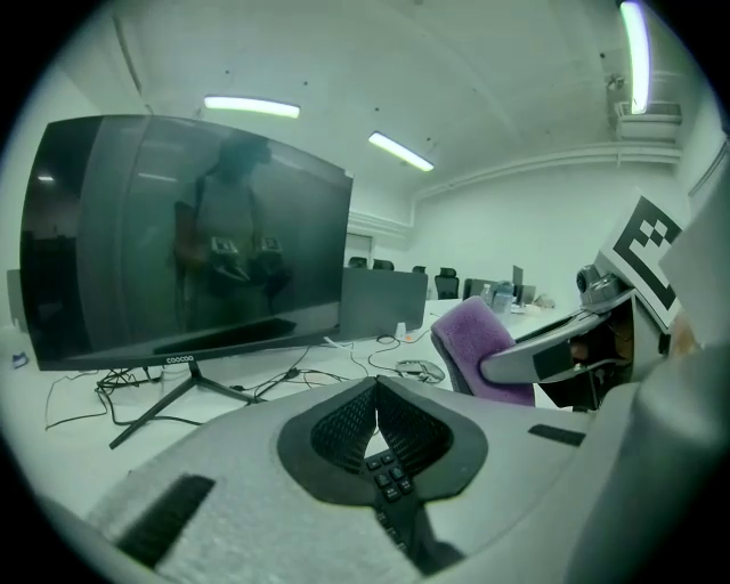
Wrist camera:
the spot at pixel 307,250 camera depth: 308 mm
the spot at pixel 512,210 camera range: 2149 mm
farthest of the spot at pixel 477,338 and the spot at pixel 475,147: the spot at pixel 475,147
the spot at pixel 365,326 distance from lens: 582 mm
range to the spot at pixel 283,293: 289 mm
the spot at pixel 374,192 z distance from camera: 3333 mm
